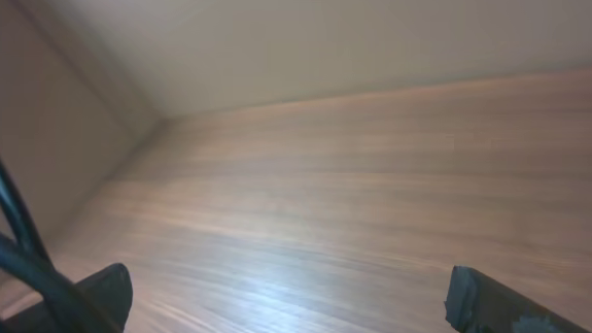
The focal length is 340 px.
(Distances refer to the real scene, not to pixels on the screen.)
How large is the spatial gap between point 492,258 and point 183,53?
80.7 cm

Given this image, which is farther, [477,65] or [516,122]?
[477,65]

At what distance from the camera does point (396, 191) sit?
1.615 feet

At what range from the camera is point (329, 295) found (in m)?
0.419

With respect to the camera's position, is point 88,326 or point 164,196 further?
point 164,196

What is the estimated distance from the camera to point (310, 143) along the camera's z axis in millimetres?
669

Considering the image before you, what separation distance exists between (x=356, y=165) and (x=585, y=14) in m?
0.394

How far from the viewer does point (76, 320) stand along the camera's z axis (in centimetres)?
7.1

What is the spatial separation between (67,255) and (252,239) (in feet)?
1.618

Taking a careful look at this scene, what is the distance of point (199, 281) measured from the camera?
52.5cm

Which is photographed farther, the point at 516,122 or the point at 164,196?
the point at 164,196

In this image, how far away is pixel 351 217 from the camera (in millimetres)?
494

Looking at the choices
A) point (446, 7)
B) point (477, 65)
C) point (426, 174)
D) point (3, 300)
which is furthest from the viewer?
point (3, 300)

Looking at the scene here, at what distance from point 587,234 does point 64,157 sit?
1.078 metres

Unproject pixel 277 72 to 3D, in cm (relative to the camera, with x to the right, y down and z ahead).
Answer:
(-4.4, -22.1, 78.4)

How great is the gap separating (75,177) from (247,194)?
0.581 m

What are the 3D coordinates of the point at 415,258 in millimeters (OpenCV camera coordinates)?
(146, 112, 408)

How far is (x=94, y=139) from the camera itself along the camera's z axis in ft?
3.115

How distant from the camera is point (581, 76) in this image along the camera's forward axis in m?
0.503

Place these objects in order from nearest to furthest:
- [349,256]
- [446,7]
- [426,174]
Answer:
[349,256], [426,174], [446,7]

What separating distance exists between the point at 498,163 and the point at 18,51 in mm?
1057

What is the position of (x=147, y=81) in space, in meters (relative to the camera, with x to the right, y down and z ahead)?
(-0.449, -0.256, 1.002)

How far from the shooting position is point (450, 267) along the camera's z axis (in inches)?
15.06
